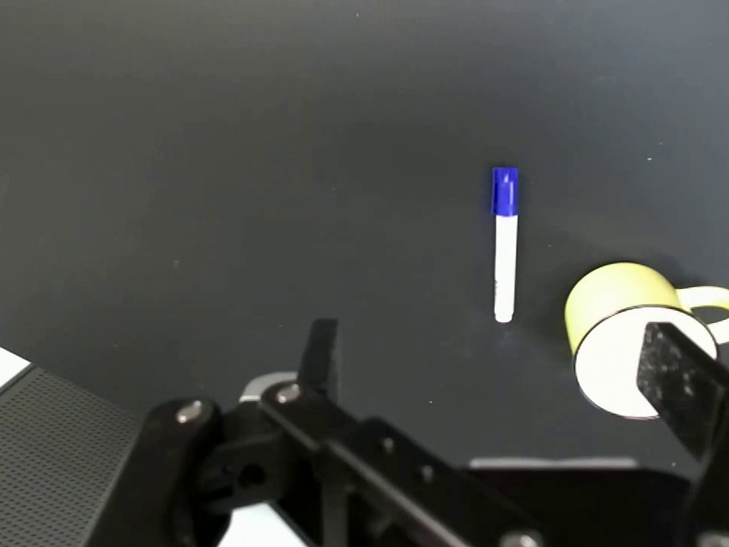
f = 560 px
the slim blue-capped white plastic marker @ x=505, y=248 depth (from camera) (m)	0.441
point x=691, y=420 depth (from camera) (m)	0.130
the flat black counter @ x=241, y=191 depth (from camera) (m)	0.476
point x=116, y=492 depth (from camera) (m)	0.089
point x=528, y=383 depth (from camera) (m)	0.503
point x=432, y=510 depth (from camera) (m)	0.075
